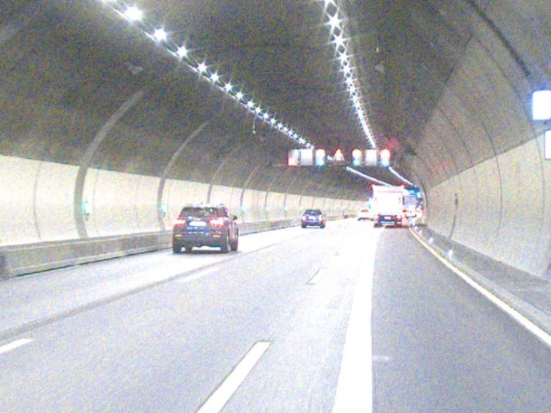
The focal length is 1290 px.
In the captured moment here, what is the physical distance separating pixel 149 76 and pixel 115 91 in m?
2.14

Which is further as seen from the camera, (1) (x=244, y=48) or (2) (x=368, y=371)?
(1) (x=244, y=48)

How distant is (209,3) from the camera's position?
44300 millimetres

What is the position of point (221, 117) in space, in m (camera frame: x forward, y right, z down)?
(77.71, -3.14, -5.10)

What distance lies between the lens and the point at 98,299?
19.6 meters

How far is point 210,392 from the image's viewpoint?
10.4m

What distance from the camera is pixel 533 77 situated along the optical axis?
2604cm

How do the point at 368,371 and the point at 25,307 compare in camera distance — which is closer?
the point at 368,371

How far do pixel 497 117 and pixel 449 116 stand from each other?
13.0m

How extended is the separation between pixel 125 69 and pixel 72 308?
110 ft

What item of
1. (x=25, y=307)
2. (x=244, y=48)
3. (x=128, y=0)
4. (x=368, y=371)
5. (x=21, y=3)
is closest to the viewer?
(x=368, y=371)

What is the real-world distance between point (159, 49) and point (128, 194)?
17.8 meters

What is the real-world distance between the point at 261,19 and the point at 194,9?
3.72 m

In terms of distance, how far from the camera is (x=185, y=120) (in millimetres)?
69650

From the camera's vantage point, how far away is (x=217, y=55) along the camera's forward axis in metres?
57.3

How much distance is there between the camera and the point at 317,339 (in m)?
15.0

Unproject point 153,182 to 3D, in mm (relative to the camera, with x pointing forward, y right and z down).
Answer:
(73802, -6813, -1283)

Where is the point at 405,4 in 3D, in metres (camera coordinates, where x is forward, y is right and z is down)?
(33.36, 3.39, -5.01)

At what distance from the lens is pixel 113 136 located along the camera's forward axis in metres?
58.9

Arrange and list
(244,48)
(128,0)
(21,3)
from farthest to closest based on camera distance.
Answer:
(244,48)
(128,0)
(21,3)

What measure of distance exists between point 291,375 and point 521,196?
77.0ft

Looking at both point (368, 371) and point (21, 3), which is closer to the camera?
point (368, 371)

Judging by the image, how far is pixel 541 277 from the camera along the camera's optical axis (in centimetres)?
2734
